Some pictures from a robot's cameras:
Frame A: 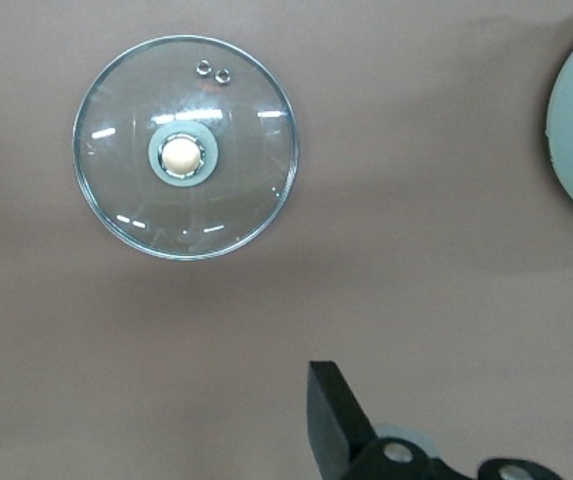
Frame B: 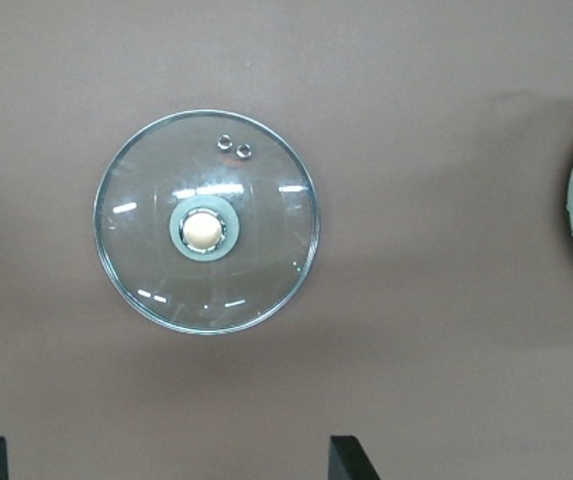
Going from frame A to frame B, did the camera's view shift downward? No
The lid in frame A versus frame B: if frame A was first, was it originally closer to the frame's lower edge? No
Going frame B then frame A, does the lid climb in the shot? Yes
